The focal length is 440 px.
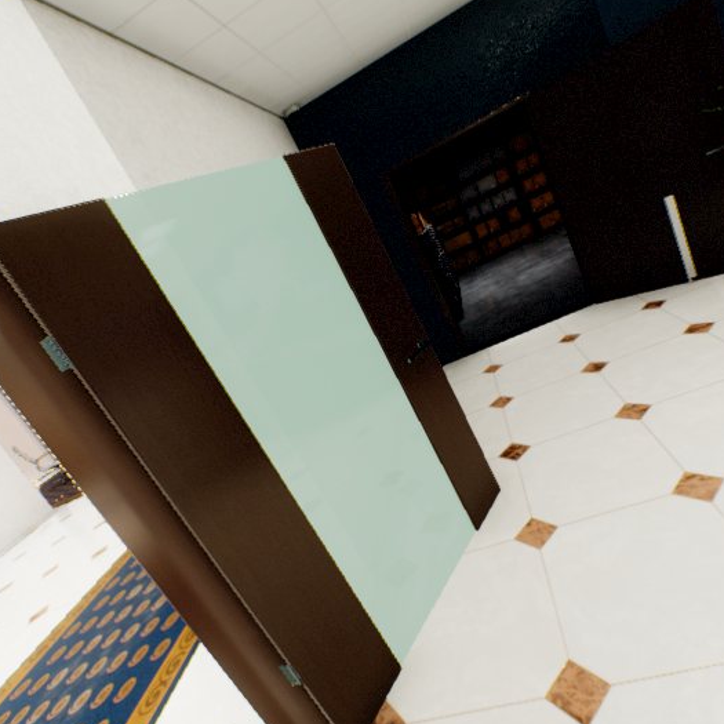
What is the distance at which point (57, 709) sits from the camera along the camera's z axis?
280cm

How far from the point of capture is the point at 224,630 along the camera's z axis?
1570 mm

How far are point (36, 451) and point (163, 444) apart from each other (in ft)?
44.3

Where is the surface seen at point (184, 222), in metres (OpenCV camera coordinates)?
(-0.83, -0.66, 2.13)

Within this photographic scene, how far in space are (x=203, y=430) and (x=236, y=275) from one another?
3.76 feet

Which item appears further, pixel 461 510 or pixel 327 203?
pixel 461 510

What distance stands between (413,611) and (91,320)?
1.83 metres

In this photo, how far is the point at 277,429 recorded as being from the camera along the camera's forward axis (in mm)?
2147

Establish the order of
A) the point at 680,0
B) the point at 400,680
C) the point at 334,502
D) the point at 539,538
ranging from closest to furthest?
the point at 400,680, the point at 539,538, the point at 334,502, the point at 680,0

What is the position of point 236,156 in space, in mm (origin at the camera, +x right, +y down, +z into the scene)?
(-826, -1373, 2992)

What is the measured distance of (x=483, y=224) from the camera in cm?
941

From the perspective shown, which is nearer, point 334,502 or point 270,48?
point 334,502

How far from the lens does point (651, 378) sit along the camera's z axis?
2.79m

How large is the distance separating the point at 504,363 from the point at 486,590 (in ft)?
8.41

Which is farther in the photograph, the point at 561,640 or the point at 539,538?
the point at 539,538

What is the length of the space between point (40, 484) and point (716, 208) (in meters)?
13.9

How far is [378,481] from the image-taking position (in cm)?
298

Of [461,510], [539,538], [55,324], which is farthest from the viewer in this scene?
[461,510]

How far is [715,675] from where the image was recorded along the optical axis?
1288mm

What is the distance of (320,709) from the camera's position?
5.37 feet

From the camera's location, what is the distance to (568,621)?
5.47ft

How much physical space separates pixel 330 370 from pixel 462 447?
1.06 meters

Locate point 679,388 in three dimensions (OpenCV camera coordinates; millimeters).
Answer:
(1932, 159, 2559)
